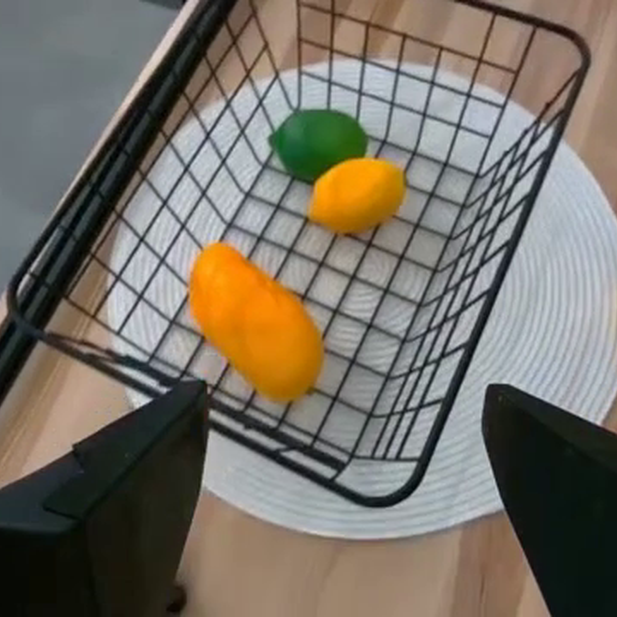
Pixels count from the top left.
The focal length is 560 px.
Input: Which 3D move takes the mango at (254, 321) to the green pepper at (317, 139), stated as camera left/right, up/down and forward/back distances? In m, please. A rough figure will do. Count right and up and forward as positive.
Output: [0.04, 0.13, 0.06]
Input: The lemon at (357, 194) needs to end up where the green pepper at (317, 139) is; how far left/right, up/down and forward/back should it go by the camera's axes? In m, please. A rough figure will do. Use signs: + is right and up and forward.
Output: [-0.03, 0.04, 0.03]
Input: Check this for me: is the lemon wider than 0.12 m?
Output: No.
Input: Is the mango too wide for gripper fingers that max out at 0.1 m?
Output: No.
